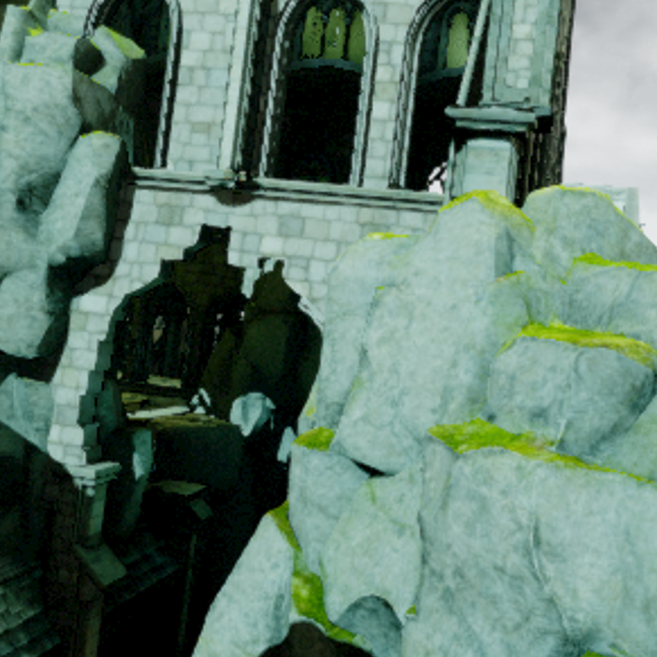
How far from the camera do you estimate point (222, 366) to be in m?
30.6

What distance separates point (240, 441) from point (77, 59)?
14.7 m

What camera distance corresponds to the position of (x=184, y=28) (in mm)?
16367

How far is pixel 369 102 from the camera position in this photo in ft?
48.8

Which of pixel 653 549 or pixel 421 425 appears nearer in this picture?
pixel 653 549

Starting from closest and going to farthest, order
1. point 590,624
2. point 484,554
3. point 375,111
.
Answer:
point 590,624 → point 484,554 → point 375,111

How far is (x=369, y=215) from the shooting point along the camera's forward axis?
14.7 m

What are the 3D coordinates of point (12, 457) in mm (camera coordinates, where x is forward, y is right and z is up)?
(16719, -6484, -2654)

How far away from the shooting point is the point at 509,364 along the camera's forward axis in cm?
769

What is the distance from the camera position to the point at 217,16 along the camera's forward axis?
16137mm

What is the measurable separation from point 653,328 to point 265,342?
23002 mm

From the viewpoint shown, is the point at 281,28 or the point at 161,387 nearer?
the point at 281,28

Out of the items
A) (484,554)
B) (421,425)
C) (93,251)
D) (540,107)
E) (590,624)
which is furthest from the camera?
(93,251)

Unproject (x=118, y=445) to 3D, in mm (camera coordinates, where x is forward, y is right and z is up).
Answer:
(18290, -4780, -2715)

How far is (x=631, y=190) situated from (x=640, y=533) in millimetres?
41540

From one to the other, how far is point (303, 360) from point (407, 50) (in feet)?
54.1

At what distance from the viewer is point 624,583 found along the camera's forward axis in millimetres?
6303

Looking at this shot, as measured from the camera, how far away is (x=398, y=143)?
1471 cm

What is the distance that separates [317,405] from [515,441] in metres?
3.54

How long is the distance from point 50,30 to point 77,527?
10930mm

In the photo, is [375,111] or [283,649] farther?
[375,111]

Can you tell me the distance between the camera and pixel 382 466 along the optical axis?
29.1 feet

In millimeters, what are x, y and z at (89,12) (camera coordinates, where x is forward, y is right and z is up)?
(16899, -5225, 7136)
